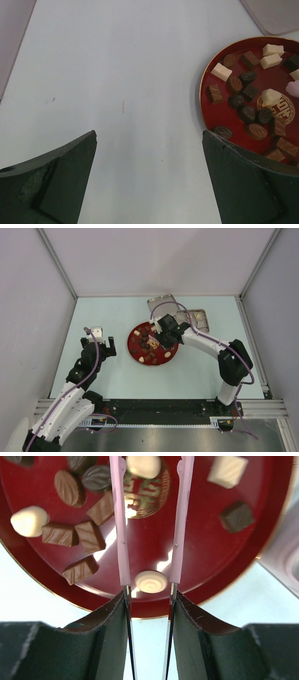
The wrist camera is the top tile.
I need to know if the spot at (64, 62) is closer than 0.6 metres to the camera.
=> yes
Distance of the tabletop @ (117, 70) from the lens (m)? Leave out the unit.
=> 0.380
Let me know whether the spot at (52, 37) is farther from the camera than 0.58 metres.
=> no
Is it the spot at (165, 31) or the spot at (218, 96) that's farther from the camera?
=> spot at (165, 31)
